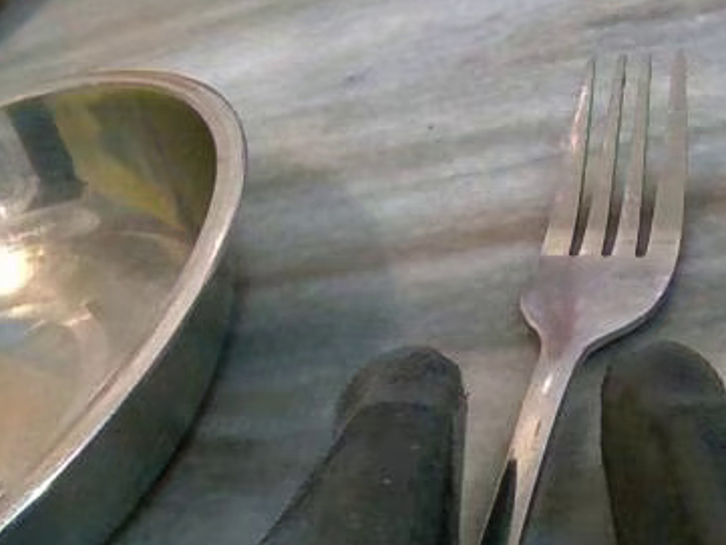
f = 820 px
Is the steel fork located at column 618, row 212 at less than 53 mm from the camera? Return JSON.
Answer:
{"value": false}
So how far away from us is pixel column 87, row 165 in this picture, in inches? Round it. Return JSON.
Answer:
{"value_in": 7}
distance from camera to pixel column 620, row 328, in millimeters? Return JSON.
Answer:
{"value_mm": 111}
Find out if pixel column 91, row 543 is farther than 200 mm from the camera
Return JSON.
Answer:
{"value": false}
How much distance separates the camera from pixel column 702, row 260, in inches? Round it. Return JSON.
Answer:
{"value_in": 4}
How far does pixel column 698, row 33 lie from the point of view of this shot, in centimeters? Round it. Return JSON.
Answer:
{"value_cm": 16}
